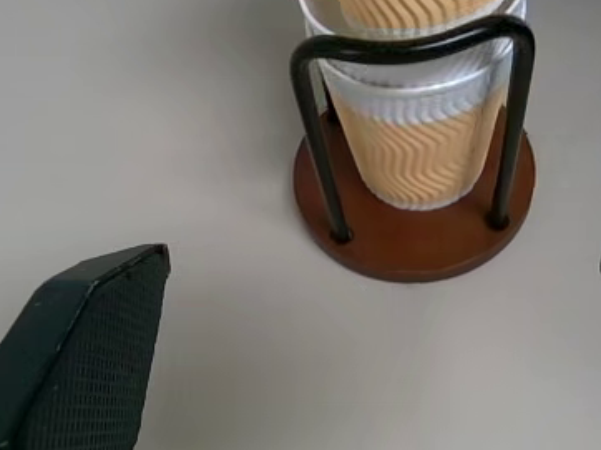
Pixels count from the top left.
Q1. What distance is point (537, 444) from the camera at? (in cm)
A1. 22.0 cm, roughly.

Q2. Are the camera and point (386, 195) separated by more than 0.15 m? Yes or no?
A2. yes

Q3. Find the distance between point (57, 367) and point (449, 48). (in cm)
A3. roughly 13.0 cm

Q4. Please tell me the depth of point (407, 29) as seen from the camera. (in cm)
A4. Its depth is about 17.4 cm.

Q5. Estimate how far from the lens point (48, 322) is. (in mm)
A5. 73 mm.

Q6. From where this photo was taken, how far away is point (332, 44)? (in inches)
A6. It's 6.6 in away.

